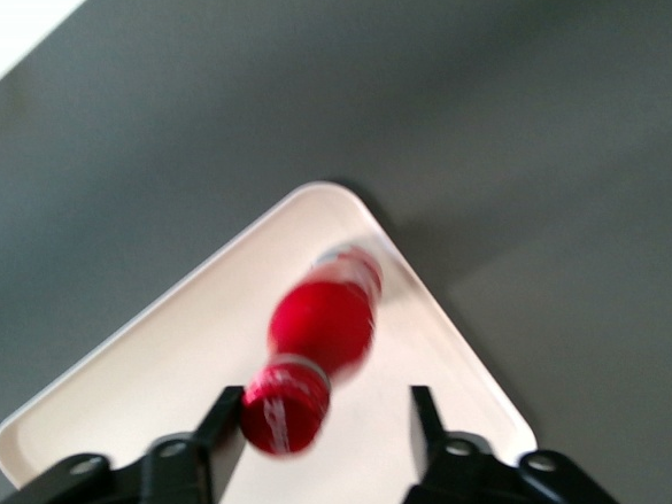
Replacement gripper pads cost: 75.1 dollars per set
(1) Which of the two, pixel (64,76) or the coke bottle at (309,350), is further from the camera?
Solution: pixel (64,76)
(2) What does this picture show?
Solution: A small bottle with a red cap and red wrapping is on a pale tray on a dark grey surface, with two black gripper fingers at the bottom of the view.
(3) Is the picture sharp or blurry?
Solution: It is rather blurry, especially around the bottle.
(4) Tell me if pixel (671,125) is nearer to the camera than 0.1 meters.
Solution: no
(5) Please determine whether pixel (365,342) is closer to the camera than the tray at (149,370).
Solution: yes
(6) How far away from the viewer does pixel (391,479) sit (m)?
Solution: 0.343
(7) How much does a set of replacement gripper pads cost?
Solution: A set costs 75.1 dollars.
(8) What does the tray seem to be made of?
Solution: It looks like smooth, molded plastic.
